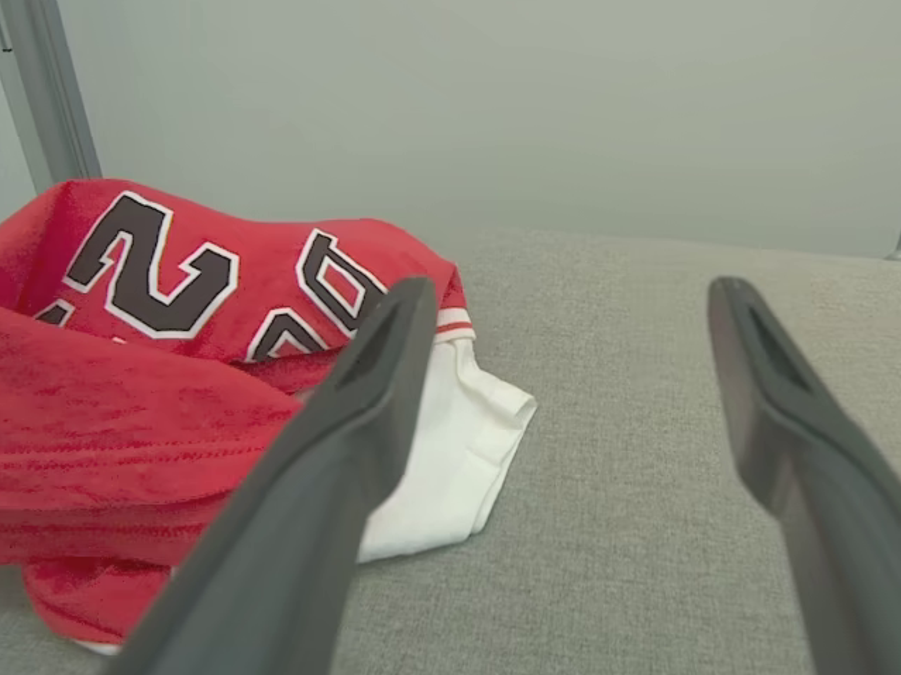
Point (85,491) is 2.4 inches above the work surface.
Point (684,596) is 0.0 inches above the work surface.
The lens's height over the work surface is 8.9 inches.
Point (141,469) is 2.5 inches above the work surface.
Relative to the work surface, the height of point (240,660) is 6.6 inches.
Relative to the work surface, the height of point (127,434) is 2.9 inches.
